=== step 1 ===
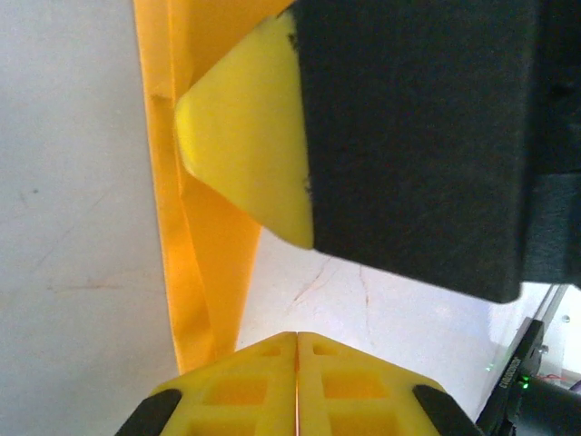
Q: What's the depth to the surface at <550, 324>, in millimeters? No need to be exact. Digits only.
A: 465
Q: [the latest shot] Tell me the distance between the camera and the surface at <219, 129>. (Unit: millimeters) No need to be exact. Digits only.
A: 64
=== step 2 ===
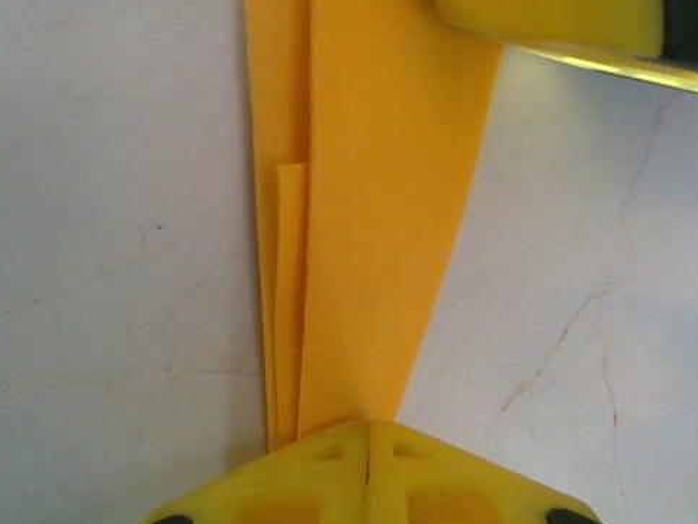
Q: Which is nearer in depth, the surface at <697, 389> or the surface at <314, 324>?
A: surface at <314, 324>
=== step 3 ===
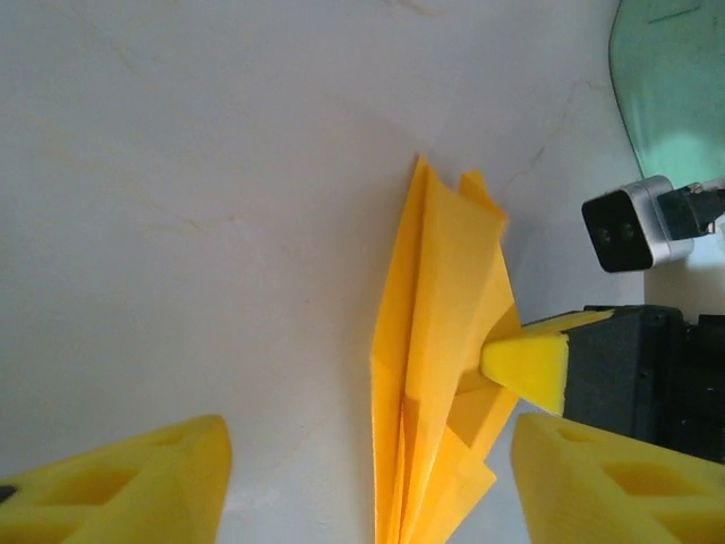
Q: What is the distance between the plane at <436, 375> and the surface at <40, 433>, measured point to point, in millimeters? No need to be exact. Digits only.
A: 132
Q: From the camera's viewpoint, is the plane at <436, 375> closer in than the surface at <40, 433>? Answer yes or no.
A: no
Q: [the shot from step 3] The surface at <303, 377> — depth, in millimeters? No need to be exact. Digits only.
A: 169
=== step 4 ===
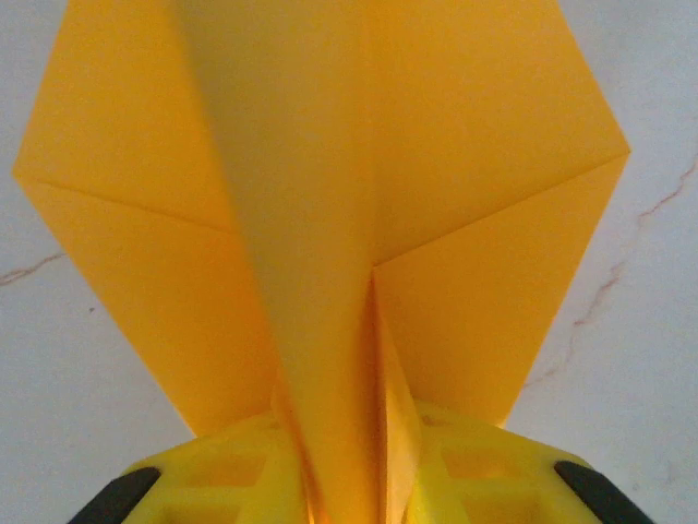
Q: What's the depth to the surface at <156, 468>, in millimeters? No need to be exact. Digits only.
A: 63
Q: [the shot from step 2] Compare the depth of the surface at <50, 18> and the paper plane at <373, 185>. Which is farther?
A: paper plane at <373, 185>
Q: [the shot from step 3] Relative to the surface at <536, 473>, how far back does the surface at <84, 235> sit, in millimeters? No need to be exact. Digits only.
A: 36
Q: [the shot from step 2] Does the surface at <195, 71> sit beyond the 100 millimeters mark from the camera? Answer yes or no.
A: no
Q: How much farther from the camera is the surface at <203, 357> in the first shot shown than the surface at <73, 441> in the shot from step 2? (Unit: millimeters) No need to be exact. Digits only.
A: 24
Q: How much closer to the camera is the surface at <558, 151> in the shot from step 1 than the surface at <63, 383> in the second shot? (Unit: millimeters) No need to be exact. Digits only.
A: 28
